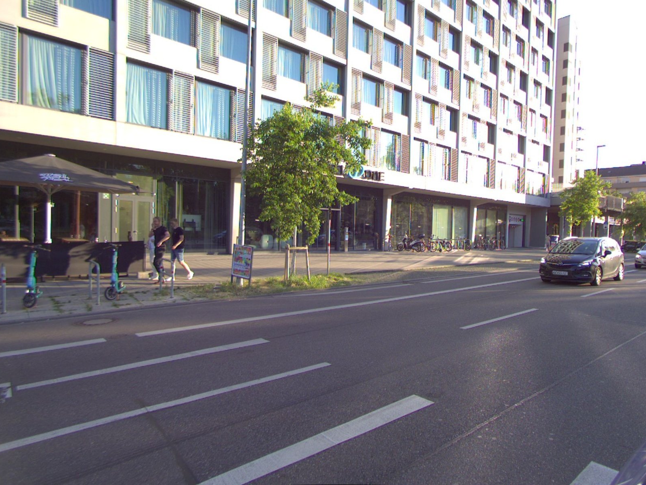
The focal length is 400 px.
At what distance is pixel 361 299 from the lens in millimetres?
9869

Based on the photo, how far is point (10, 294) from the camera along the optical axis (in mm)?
9427

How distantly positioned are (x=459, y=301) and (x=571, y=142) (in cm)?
7256

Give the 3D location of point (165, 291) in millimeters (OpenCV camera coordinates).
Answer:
(-3890, 1172, 10117)

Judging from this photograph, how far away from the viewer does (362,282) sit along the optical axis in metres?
13.2

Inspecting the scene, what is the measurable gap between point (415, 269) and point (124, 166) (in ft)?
43.1

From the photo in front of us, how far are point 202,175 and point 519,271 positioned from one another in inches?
606

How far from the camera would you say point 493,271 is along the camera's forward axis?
1767 centimetres

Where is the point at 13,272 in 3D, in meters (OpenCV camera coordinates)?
(-7.81, 0.72, 10.48)

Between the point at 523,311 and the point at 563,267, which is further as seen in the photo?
the point at 563,267

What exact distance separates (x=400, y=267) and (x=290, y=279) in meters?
6.82

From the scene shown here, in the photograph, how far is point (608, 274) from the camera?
13622 millimetres

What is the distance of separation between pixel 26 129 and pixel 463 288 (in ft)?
48.8

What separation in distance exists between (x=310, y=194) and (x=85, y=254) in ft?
22.3

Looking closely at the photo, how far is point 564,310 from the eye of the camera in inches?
324

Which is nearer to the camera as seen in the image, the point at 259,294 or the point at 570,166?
the point at 259,294

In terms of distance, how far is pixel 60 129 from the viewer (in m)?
14.1

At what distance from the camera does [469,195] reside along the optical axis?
3241 centimetres

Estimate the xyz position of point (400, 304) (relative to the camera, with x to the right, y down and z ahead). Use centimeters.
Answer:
(180, 137, 922)

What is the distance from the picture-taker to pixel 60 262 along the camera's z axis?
1109cm

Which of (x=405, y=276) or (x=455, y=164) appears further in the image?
(x=455, y=164)

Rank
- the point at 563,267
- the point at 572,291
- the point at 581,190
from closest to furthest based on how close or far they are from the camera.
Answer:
the point at 572,291, the point at 563,267, the point at 581,190

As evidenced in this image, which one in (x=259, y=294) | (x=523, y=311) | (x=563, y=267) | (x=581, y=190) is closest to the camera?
(x=523, y=311)
